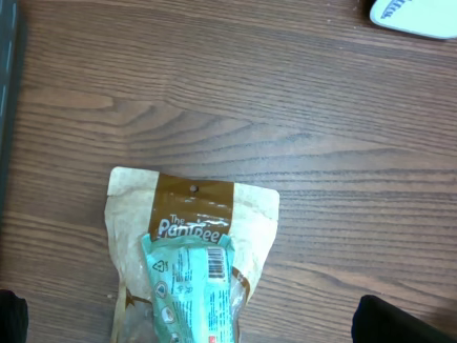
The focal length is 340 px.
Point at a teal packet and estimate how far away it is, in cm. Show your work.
Pixel: (188, 261)
Edges: (153, 307), (230, 305)
Size in the image = √((230 − 153)² + (307 − 305)²) = 77 px
Physical size ≈ 6.0 cm
Distance = focal length × physical size / size in the image = 340 × 6.0 / 77 = 26.5 cm
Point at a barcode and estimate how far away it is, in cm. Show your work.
Pixel: (216, 251)
Edges: (215, 246), (215, 278)
Size in the image = 278 − 246 = 32 px
Physical size ≈ 2.5 cm
Distance = focal length × physical size / size in the image = 340 × 2.5 / 32 = 26.6 cm
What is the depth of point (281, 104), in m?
0.316
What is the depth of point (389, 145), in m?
0.313
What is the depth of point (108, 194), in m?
0.309
